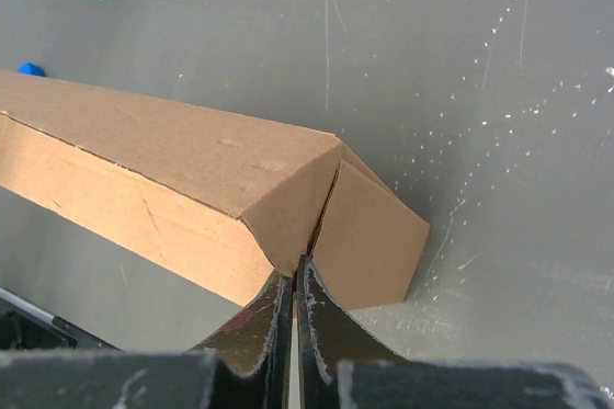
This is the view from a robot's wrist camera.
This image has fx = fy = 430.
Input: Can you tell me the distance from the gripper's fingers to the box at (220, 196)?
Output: 0.036 m
